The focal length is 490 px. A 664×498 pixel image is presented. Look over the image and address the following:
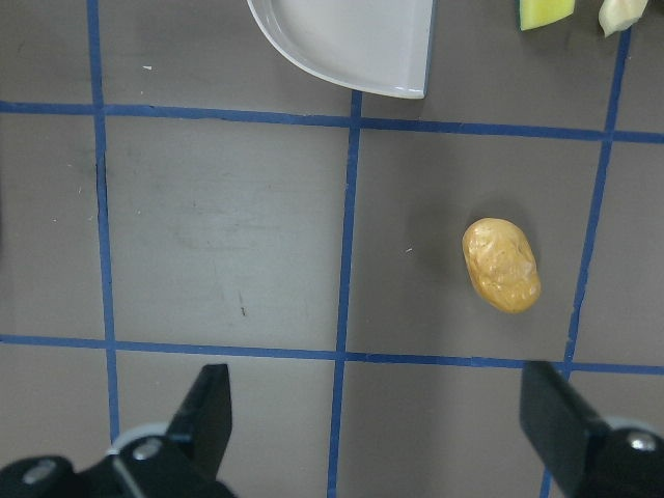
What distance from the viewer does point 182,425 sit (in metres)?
0.108

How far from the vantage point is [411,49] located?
0.435m

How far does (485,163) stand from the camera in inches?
18.16

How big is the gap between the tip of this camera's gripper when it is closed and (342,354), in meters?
0.353

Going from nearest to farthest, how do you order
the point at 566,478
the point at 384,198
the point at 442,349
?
1. the point at 566,478
2. the point at 384,198
3. the point at 442,349

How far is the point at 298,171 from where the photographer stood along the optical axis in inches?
18.22

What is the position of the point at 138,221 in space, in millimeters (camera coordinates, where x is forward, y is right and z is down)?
(474, -197, -26)

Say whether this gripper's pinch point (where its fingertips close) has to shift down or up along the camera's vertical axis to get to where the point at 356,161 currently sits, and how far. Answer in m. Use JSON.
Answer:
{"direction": "up", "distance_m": 0.121}

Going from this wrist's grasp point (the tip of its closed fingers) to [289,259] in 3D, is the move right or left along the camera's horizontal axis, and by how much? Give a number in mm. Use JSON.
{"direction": "left", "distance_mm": 61}

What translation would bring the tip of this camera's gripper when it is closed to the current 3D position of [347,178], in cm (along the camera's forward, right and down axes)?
(30.5, -0.5, -10.5)

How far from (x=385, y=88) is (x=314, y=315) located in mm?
231

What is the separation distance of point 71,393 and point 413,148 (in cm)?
43.9

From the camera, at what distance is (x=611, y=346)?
504 millimetres

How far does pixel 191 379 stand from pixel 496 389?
323mm

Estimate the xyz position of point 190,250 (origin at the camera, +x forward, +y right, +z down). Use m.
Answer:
(0.481, -0.148, 0.003)

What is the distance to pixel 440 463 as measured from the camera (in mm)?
535

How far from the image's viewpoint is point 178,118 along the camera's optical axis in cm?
45.2

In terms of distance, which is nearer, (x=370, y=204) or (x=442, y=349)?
(x=370, y=204)

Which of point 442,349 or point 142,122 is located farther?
point 442,349

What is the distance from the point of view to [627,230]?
47.6cm

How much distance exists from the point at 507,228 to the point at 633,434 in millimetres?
351

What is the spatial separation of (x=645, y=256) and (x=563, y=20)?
24.2cm

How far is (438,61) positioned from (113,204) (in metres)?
0.336

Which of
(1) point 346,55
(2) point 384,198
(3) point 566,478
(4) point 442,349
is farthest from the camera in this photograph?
(4) point 442,349

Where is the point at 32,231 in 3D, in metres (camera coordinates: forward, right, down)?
(0.476, -0.303, -0.016)

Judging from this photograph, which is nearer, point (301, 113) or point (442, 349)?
point (301, 113)

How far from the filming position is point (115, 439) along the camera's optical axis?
528 millimetres
